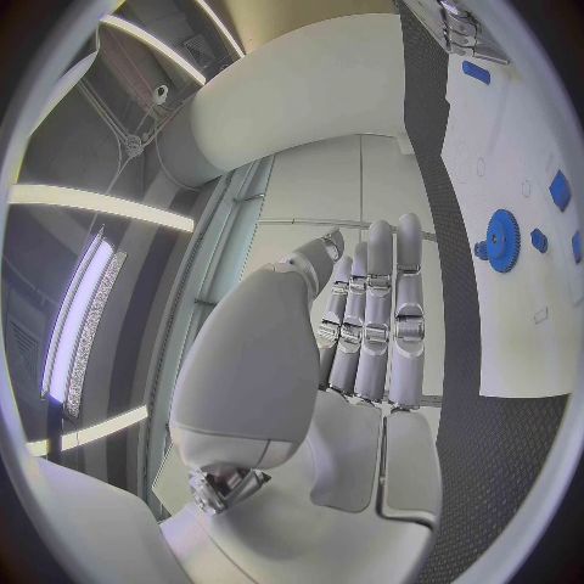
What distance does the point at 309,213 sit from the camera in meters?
1.14

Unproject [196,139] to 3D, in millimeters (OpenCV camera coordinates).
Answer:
(-917, -1147, 1125)

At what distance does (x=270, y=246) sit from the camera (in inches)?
45.75

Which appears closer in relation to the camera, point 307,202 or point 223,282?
point 307,202

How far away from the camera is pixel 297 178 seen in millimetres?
1259

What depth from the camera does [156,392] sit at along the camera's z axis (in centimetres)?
130.9

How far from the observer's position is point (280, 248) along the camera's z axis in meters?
1.13

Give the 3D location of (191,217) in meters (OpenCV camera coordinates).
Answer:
(-1.174, -0.692, 1.589)

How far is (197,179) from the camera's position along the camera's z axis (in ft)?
5.11

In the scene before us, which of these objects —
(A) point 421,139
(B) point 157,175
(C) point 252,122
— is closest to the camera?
(A) point 421,139

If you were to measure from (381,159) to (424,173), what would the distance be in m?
1.01

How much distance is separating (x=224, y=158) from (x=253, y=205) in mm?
552

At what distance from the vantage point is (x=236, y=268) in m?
1.60

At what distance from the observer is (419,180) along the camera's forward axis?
0.96 metres

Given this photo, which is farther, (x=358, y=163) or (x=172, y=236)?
(x=172, y=236)

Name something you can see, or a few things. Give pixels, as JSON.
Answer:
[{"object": "gear", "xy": [501, 239]}]

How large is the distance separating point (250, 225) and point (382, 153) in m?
1.42

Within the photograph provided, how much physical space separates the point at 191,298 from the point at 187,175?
3.755 feet
